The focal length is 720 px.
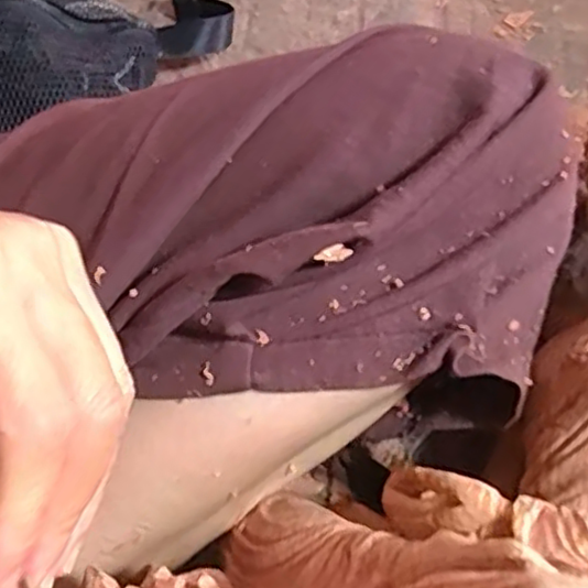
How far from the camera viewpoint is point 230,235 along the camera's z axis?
0.24 m

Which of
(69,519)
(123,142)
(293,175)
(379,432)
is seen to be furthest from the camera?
(379,432)

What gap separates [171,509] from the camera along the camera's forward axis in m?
0.27

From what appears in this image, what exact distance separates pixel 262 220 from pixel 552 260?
0.11 meters

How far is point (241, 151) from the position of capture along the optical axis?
25.9cm

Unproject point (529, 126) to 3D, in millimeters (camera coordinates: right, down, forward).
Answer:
(84, -61, 256)

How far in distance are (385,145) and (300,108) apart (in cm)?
3.6

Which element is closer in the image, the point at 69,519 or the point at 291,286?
the point at 69,519

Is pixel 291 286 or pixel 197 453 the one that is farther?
pixel 197 453

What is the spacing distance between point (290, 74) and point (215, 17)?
244 millimetres

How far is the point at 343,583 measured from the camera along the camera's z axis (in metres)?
0.24

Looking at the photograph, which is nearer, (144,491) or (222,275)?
(222,275)

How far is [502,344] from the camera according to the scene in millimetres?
270

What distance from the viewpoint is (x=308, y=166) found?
250mm

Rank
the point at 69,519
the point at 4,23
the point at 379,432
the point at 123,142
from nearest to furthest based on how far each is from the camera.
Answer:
1. the point at 69,519
2. the point at 123,142
3. the point at 379,432
4. the point at 4,23

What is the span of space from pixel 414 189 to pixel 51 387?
0.13 meters

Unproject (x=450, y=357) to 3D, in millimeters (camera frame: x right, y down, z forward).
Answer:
(53, 20, 256)

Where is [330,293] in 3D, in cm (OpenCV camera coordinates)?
(1.2, -0.1, 25.2)

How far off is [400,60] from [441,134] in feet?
0.13

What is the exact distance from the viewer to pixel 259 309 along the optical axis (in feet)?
0.80

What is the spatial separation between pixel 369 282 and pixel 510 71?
0.309 ft

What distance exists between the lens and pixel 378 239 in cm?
22.2

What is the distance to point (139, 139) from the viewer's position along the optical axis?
27.8 centimetres
